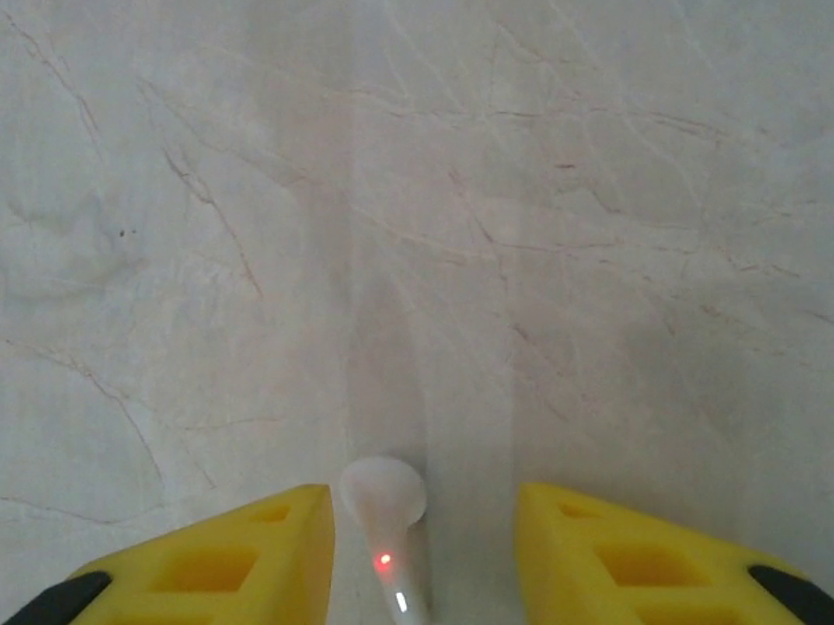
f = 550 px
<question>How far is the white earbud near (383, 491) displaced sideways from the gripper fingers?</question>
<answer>Left 0.8 cm.</answer>
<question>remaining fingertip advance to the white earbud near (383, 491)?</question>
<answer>1.0 cm.</answer>
